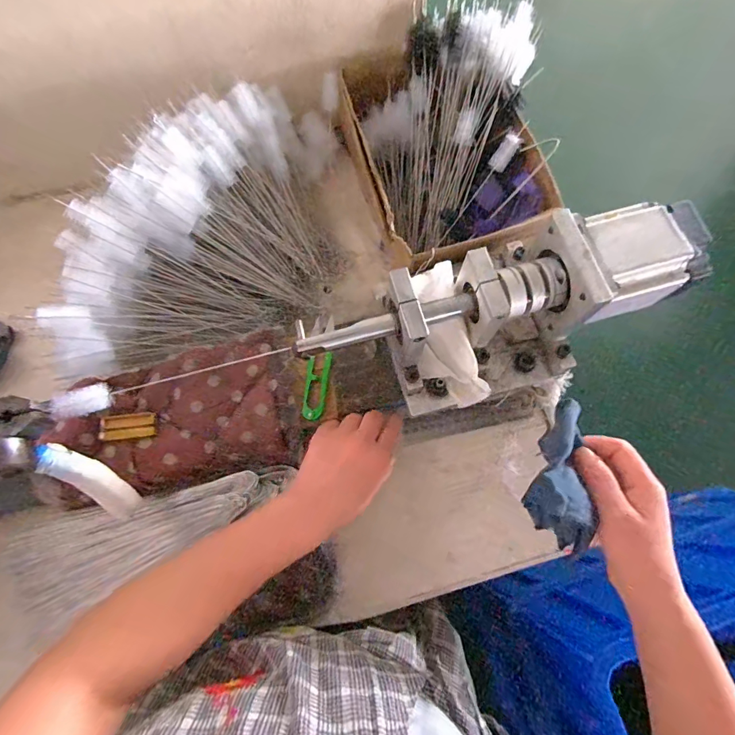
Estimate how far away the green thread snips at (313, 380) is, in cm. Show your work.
Edge pixels: (325, 353), (314, 422)
Actual size ~ 7.3 cm
Size in pixels = sqrt((325 - 314)**2 + (422 - 353)**2) = 70 px
Focal length ~ 410 px
Distance from the camera = focal length * actual size / size in pixels = 410 * 7.3 / 70 = 42.8 cm
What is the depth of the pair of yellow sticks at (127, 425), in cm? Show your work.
Edge pixels: (99, 429), (156, 424)
Actual size ~ 5.6 cm
Size in pixels = sqrt((156 - 99)**2 + (429 - 424)**2) = 57 px
Distance from the camera = focal length * actual size / size in pixels = 410 * 5.6 / 57 = 40.3 cm
